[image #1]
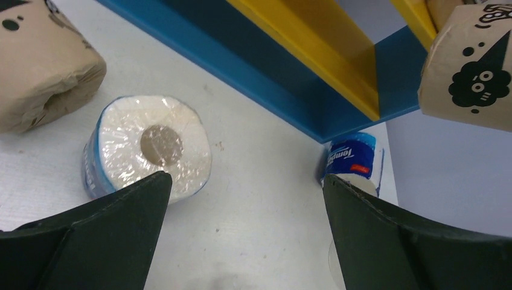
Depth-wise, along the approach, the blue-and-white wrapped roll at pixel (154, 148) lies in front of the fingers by 6.4 centimetres.
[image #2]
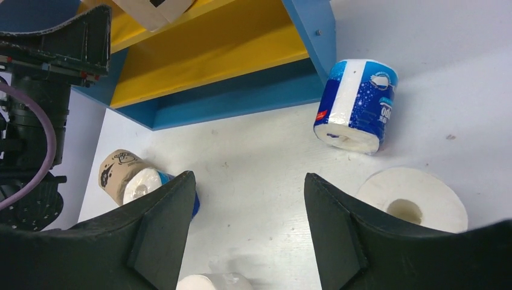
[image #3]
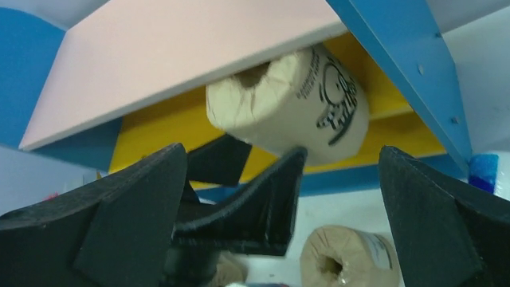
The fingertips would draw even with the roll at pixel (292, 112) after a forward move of 7.8 centimetres.
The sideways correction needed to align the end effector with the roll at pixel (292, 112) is 0.6 centimetres to the right.
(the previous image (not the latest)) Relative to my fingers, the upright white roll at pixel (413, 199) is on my right.
